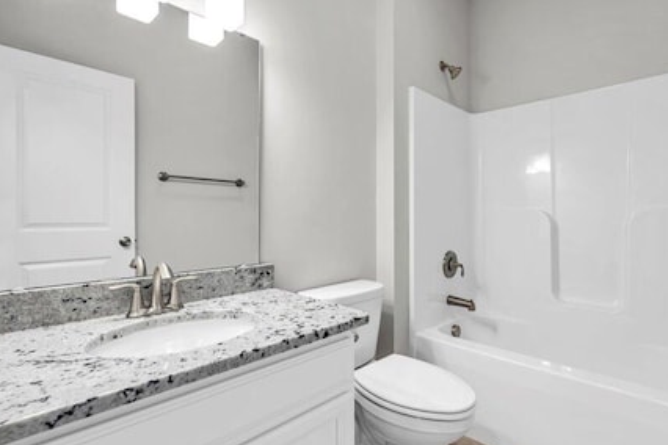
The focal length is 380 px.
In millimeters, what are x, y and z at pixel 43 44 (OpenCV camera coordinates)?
(-767, -475, 1066)

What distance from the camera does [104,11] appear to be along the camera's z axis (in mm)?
1155

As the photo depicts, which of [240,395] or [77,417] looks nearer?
[77,417]

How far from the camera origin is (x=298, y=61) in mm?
1631

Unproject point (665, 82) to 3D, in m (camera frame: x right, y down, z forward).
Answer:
(1.64, -0.69, 1.72)

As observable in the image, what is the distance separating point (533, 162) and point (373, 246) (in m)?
1.13

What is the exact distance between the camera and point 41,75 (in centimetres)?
106

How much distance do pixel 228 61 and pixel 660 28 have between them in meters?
2.11

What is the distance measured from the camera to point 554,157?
2087 millimetres

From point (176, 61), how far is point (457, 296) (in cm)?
187

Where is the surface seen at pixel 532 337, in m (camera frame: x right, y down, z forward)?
(1.17, 0.67, 2.12)

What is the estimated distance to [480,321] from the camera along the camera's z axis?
7.42 ft

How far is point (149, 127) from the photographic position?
124cm

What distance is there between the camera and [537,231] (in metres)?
2.13

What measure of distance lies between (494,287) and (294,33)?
1844 mm

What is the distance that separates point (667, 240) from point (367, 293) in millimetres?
1499

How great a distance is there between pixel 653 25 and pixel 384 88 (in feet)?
4.62

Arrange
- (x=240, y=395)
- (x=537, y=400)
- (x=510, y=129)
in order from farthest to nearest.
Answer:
(x=510, y=129)
(x=537, y=400)
(x=240, y=395)

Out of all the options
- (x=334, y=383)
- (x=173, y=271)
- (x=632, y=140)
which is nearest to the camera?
(x=334, y=383)

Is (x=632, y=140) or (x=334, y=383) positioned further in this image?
(x=632, y=140)

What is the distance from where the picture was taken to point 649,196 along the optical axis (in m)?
1.76

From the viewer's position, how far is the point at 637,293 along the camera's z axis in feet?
5.90

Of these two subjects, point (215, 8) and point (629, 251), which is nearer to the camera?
point (215, 8)
